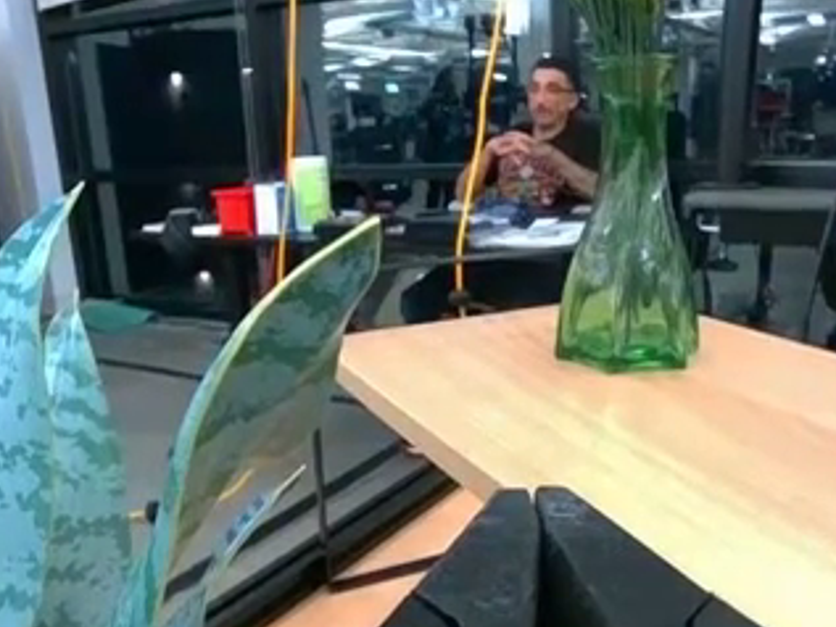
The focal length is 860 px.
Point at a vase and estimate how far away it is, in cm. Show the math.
Location: (628, 312)
Opposite edges: (627, 56), (627, 370)
Apparent size = 370 − 56 = 314 px
Physical size ≈ 12.8 cm
Distance = focal length × physical size ÷ apparent size = 860 × 12.8 ÷ 314 = 35.1 cm
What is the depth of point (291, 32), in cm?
392.5
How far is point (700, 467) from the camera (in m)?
0.270
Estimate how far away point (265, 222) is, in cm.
249.4
